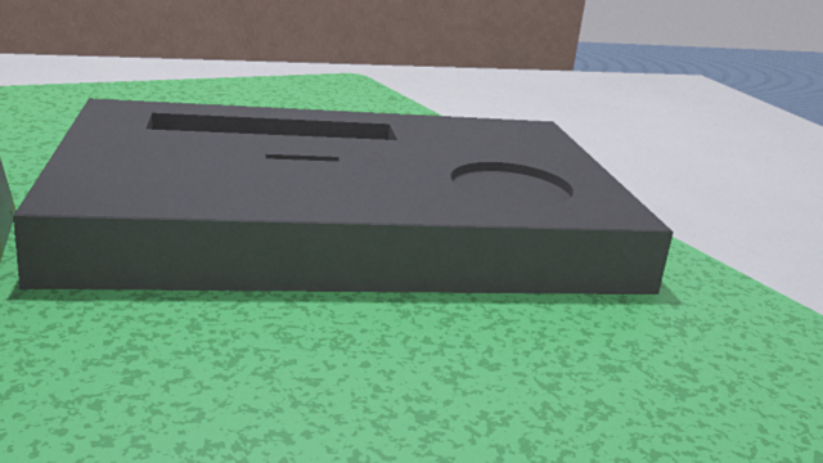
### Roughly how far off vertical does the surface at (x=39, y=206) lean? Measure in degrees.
90

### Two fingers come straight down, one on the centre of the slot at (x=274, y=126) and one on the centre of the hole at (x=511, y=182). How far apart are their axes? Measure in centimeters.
11

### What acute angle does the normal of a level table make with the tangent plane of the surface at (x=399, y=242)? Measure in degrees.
0

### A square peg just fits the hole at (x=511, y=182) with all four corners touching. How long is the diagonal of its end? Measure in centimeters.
5

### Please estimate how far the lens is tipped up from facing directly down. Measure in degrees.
67

